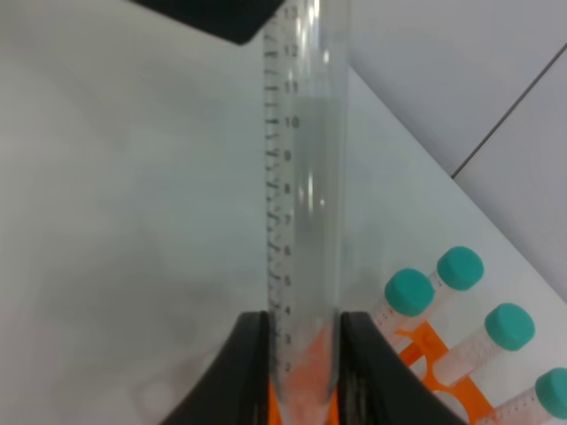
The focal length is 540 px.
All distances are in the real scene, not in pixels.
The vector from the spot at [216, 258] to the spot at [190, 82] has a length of 16.8 centimeters.
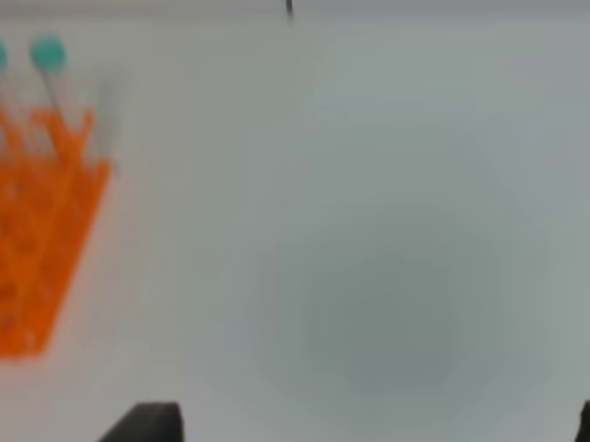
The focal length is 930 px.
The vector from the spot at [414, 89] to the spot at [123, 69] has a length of 22.8 centimeters.
